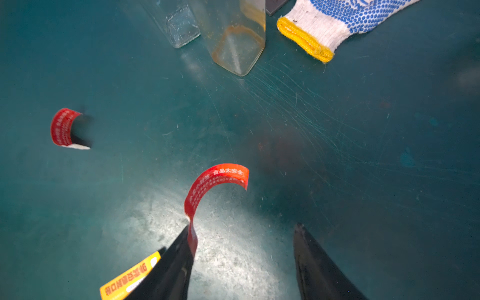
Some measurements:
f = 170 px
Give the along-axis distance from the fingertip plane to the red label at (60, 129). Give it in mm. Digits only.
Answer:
133
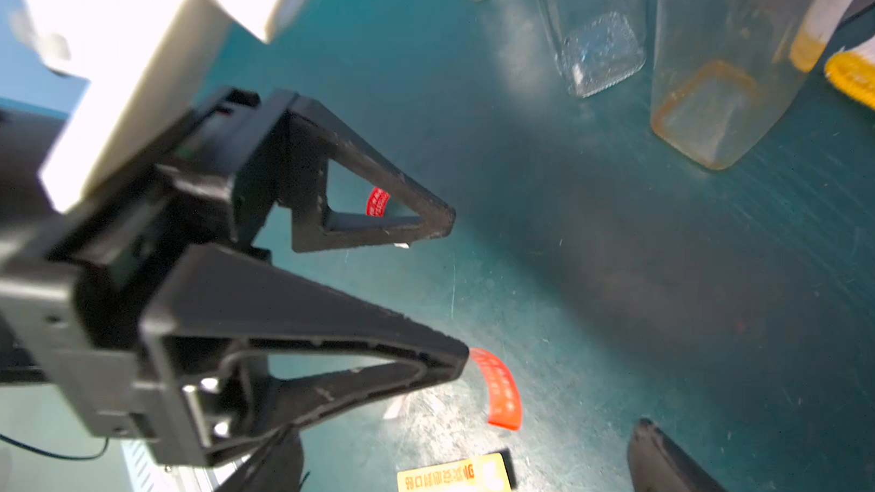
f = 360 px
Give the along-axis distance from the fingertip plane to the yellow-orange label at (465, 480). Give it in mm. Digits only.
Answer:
76
